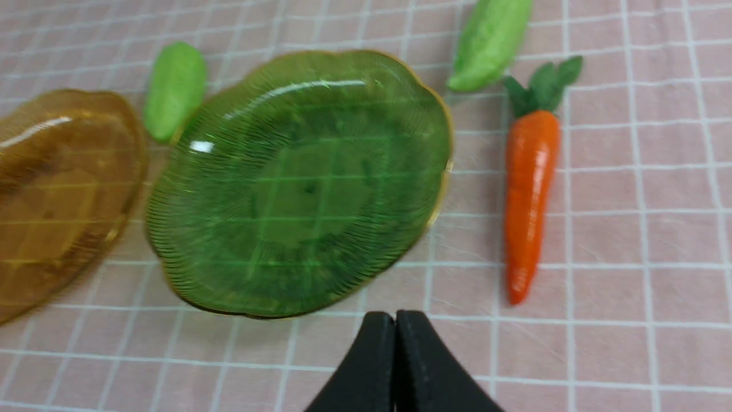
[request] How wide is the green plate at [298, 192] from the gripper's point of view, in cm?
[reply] Approximately 23.5 centimeters
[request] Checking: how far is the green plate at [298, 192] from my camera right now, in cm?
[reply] Approximately 40.8 centimeters
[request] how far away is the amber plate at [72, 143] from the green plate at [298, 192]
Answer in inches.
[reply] Approximately 8.7 inches
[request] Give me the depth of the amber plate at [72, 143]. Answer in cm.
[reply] Approximately 46.2 centimeters
